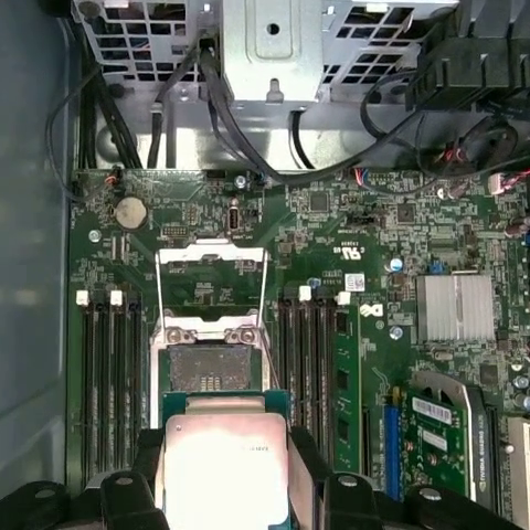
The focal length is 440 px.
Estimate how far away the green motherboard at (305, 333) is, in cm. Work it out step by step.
True span ≈ 29.7 cm
Endpoints: (67, 330), (524, 336)
Apparent span = sqrt((524 - 67)^2 + (336 - 330)^2) = 457 px
Distance from the camera = focal length * true span / apparent span = 440 * 29.7 / 457 = 28.6 cm
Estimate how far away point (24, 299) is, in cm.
21.4
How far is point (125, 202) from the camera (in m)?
0.279
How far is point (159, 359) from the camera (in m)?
0.276
